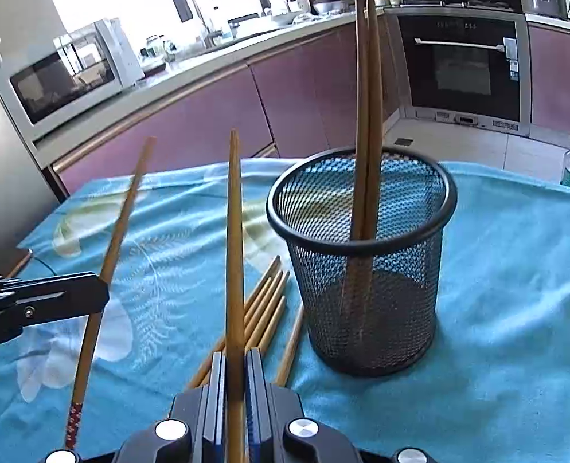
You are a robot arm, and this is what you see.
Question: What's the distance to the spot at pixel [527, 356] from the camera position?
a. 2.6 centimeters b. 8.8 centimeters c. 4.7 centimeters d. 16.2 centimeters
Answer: d

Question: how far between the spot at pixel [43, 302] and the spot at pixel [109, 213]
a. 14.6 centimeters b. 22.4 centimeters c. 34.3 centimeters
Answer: c

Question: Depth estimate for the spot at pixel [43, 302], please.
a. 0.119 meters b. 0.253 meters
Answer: a

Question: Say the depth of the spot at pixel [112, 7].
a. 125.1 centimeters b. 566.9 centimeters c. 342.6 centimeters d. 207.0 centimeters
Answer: a

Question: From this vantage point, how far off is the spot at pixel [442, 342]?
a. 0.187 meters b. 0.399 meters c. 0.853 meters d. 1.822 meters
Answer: a

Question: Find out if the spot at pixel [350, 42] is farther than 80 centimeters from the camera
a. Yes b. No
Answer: a

